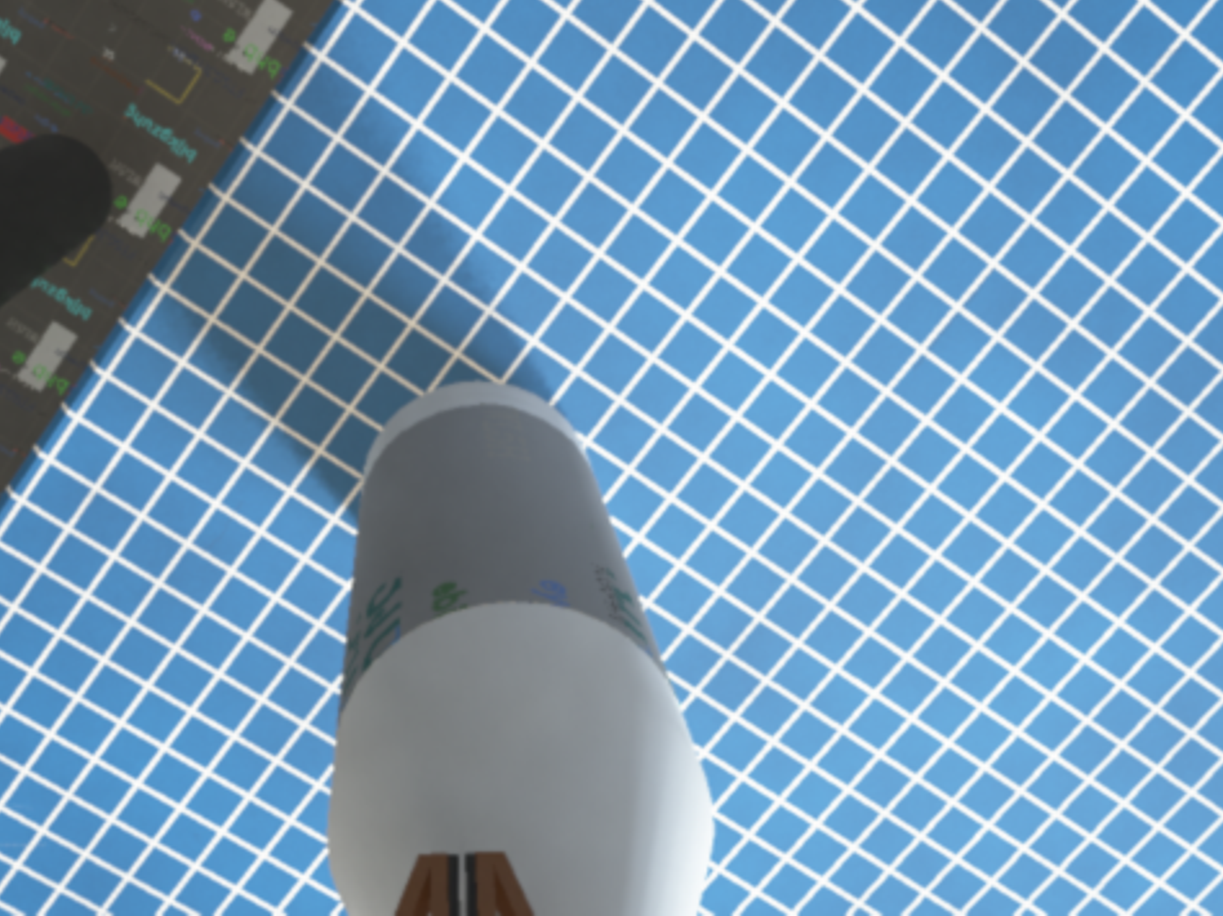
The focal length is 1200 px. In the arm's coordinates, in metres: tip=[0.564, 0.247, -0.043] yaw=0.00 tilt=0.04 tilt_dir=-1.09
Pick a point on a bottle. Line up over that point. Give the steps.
Bottle: pixel (507, 677)
Where the gripper would land: (456, 761)
Offset right in the picture ~ 0.008 m
Offset up in the picture ~ 0.006 m
Picture right, in the arm's axes = (cos(yaw), sin(yaw)) = (cos(0.00), sin(0.00)) = (1.000, 0.000)
Picture up, in the arm's axes = (-sin(yaw), cos(yaw)) = (0.000, 1.000)
Move = offset right * picture right + offset up * picture up = 0.008 * (1.000, 0.000) + 0.006 * (0.000, 1.000) = (0.008, 0.006) m
New position = tip + move = (0.564, 0.247) + (0.008, 0.006) = (0.572, 0.253) m
Distance to move = sqrt(0.008**2 + 0.006**2) = 0.010 m
Lined up before moving (within 0.02 m)? 0.010 < 0.02, so yes
